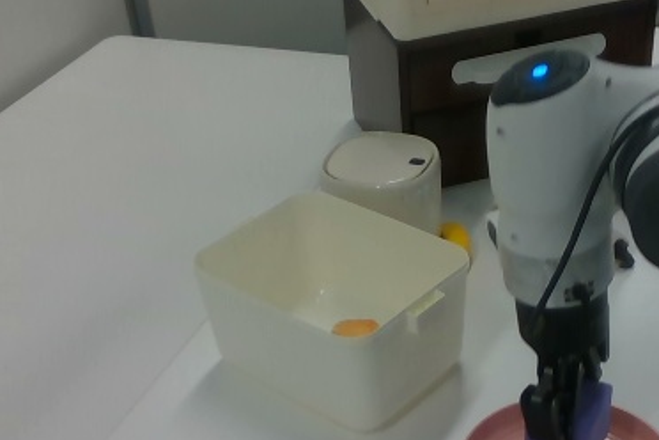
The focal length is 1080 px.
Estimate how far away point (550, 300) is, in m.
0.814
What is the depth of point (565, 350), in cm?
85.0
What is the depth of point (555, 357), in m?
0.856
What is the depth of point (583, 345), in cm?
84.9
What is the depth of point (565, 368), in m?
0.874
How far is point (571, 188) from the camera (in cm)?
75.4
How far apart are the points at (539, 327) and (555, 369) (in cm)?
4.2
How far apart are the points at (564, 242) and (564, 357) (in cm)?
11.4
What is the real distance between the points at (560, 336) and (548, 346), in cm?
1.6
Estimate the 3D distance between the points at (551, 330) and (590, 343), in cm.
3.5
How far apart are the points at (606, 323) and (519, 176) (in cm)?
16.9
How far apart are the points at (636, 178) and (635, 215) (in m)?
0.025
